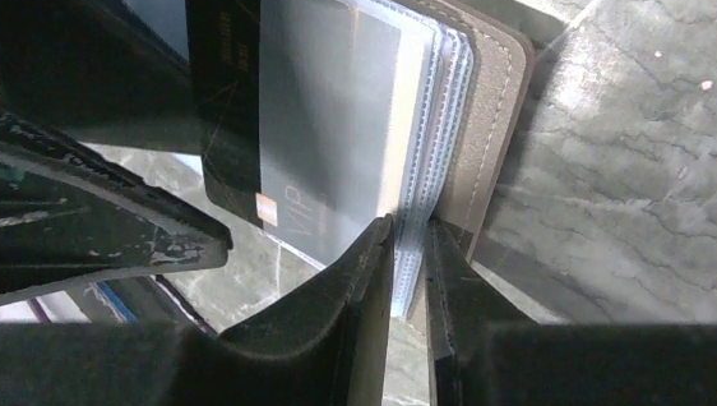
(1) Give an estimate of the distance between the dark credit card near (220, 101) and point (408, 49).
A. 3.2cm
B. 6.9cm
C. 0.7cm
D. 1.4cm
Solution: B
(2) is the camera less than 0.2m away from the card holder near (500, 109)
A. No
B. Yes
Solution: B
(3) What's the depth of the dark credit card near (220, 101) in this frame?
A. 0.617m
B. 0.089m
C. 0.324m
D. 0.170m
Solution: D
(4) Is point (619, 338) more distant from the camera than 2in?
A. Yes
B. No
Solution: B
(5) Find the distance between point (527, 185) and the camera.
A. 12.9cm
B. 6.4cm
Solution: A
